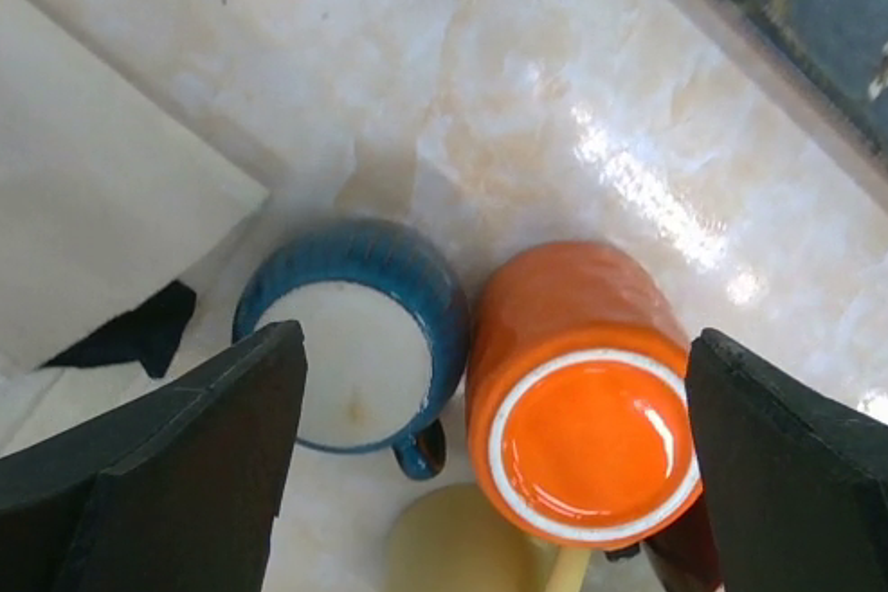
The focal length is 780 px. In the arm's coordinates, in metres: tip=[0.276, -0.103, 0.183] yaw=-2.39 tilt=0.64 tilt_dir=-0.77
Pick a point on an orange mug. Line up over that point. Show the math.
Orange mug: at (584, 463)
Where the gripper would land: (502, 201)
Offset right in the picture ≈ 0.029 m
Offset up in the picture ≈ -0.072 m
Picture right, in the arm's axes = (cos(yaw), sin(yaw)) = (cos(-2.39), sin(-2.39)) = (-0.731, -0.683)
Picture up, in the arm's axes = (-sin(yaw), cos(yaw)) = (0.683, -0.731)
Move = offset right · picture right + offset up · picture up = 0.029 · (-0.731, -0.683) + (-0.072) · (0.683, -0.731) = (-0.070, 0.033) m
Target = tip + move = (0.276, -0.103) + (-0.070, 0.033) = (0.206, -0.070) m
Distance to move = √((-0.070)² + 0.033²) = 0.077 m
Lined up to begin with (within 0.02 m)? 0.077 ≥ 0.02, so no
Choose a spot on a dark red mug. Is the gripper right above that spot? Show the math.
Dark red mug: at (679, 549)
Where the gripper would land: (502, 201)
Offset right in the picture ≈ 0.068 m
Offset up in the picture ≈ -0.121 m
Picture right, in the arm's axes = (cos(yaw), sin(yaw)) = (cos(-2.39), sin(-2.39)) = (-0.731, -0.683)
Picture up, in the arm's axes = (-sin(yaw), cos(yaw)) = (0.683, -0.731)
Move = offset right · picture right + offset up · picture up = 0.068 · (-0.731, -0.683) + (-0.121) · (0.683, -0.731) = (-0.132, 0.042) m
Target = tip + move = (0.276, -0.103) + (-0.132, 0.042) = (0.144, -0.061) m
Distance to move = √((-0.132)² + 0.042²) = 0.139 m
Lined up (within 0.02 m)? 0.139 ≥ 0.02, so no
